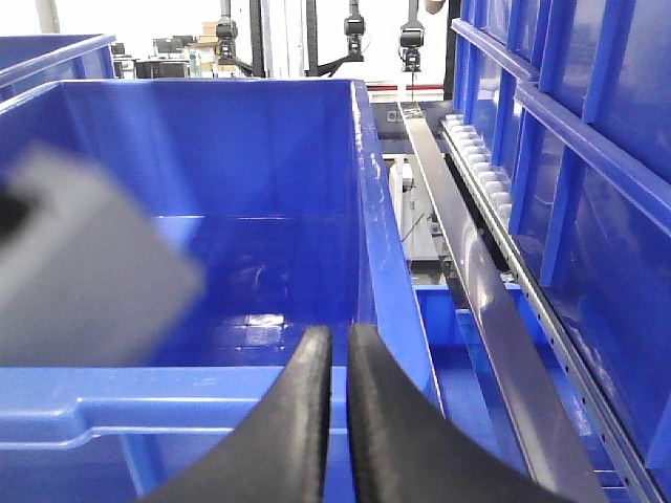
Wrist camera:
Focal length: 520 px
The camera depth at the blue bin at (388, 284) is 0.23m.
Going straight from the blue bin at (388, 284) to the spot at pixel (324, 153) covers 0.40m.
The actual distance between the spot at pixel (481, 378) and the spot at pixel (345, 239) is close to 0.23m.
Straight-line distance, the spot at pixel (150, 126) to the spot at pixel (276, 204): 0.17m.
Along the camera's viewing axis, the spot at pixel (276, 204) is 0.65m out.
The spot at pixel (324, 153) sits 0.62m from the camera.
The distance between the lens and the spot at pixel (67, 415) is 0.17m.
A straight line from the spot at pixel (67, 415) to the spot at pixel (127, 211) would be 0.11m long.
